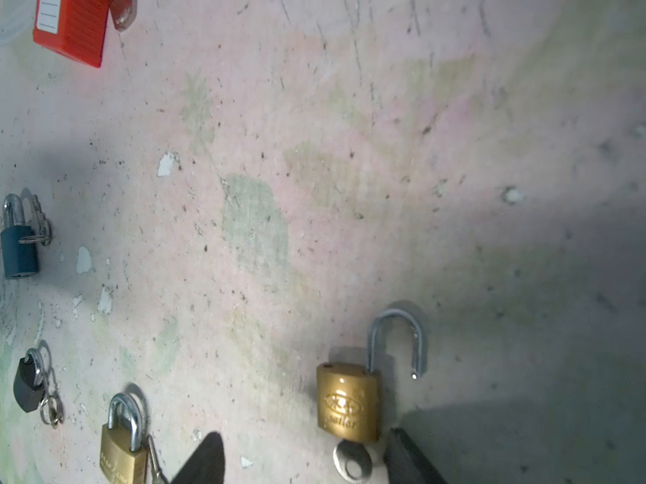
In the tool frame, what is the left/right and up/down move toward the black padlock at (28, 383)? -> Left: 21.3 cm; down: 8.8 cm
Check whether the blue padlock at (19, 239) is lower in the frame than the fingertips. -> No
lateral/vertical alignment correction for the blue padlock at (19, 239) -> Left: 21.3 cm; up: 0.9 cm
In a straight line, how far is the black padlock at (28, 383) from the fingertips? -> Around 25.7 cm
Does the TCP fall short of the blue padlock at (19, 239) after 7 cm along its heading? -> Yes
